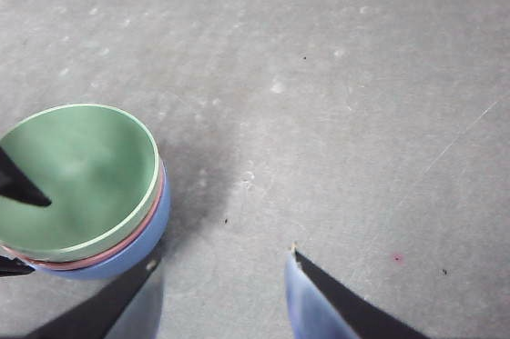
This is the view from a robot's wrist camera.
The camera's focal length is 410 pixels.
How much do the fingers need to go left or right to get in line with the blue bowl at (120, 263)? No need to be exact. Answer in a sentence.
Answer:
In the left-right direction, the blue bowl at (120, 263) is displaced from the claw by 3 in to the left.
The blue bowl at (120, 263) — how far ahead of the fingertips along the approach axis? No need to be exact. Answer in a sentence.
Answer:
Projected onto the approach axis, the distance from the fingertips to the blue bowl at (120, 263) comes to 7 in.
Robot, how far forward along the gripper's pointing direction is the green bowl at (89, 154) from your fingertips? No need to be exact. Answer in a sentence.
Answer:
Moving straight along its axis, the tool tip reaches the level of the green bowl at (89, 154) after 11 in.
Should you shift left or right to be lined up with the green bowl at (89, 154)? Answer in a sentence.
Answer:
To center on the green bowl at (89, 154), the arm must translate left.
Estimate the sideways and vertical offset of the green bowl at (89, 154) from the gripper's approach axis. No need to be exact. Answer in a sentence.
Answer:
Aligning the claw with the green bowl at (89, 154) in the gripper frame takes 5 in to the left and 2 in down.
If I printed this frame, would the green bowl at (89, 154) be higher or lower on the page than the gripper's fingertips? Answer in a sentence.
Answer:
The green bowl at (89, 154) is higher in the frame.
